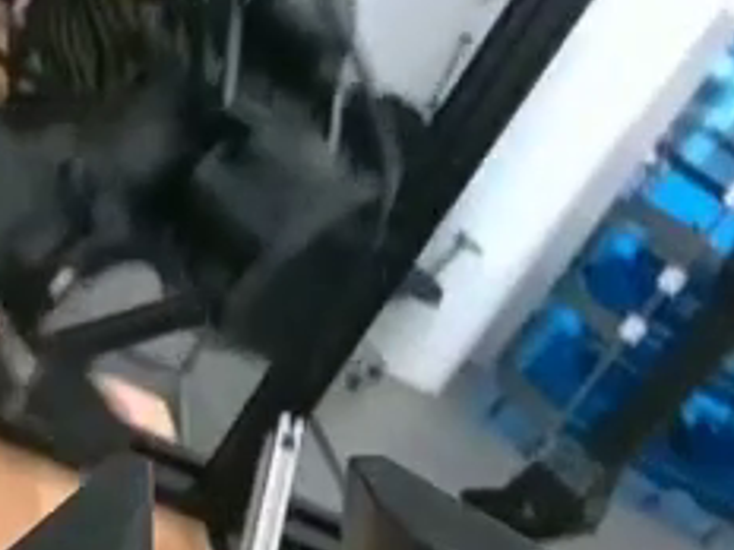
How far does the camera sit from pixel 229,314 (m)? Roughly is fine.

0.4 metres

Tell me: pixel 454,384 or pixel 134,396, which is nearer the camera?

pixel 134,396

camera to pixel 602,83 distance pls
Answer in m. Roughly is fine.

4.5 metres

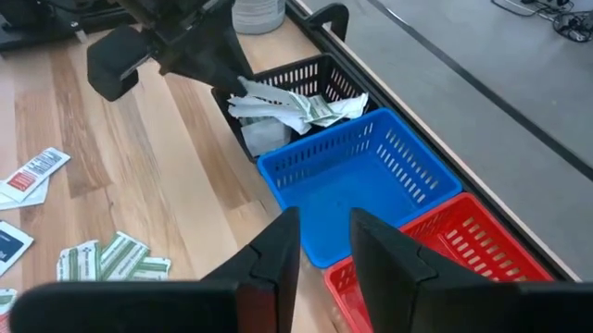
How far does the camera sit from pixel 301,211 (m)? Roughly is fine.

0.3 metres

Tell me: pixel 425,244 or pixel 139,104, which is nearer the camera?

pixel 425,244

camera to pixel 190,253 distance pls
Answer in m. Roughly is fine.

0.3 metres

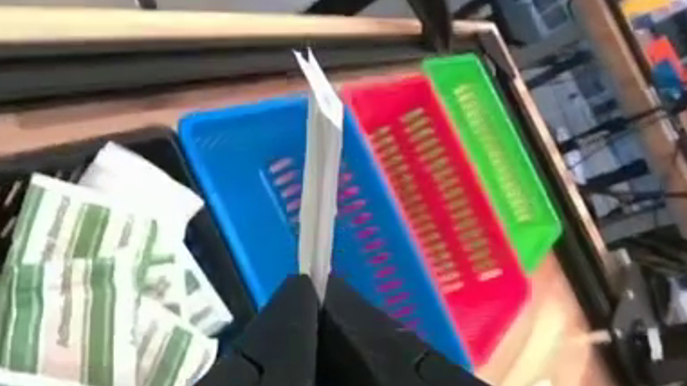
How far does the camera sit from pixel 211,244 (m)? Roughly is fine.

0.2 metres

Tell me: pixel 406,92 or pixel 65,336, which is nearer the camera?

pixel 65,336

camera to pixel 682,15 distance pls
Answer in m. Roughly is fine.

1.9 metres

